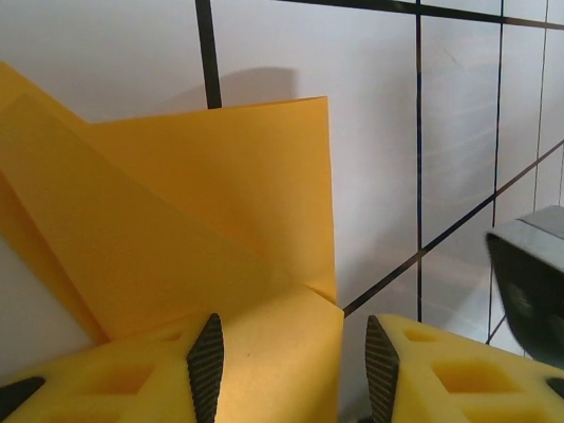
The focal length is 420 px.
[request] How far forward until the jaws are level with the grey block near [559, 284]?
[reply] About 1 cm.
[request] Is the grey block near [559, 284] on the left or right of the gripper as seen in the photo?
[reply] Right.
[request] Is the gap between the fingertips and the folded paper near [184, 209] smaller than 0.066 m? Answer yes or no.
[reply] Yes.
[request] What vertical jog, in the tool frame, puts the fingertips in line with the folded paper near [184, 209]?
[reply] 3 cm up.
